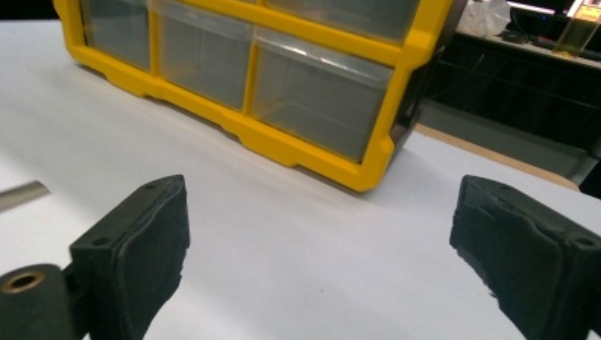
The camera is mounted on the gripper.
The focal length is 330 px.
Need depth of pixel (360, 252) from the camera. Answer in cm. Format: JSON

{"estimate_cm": 22.5}

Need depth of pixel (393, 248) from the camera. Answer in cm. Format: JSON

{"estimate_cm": 23.5}

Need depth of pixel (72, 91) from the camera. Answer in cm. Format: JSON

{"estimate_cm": 33.5}

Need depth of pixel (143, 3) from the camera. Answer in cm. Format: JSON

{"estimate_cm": 30.2}

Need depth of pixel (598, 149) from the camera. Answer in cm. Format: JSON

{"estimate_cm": 132.5}

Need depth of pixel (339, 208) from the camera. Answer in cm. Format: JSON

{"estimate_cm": 26.1}

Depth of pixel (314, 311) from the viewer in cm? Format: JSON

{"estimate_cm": 17.9}

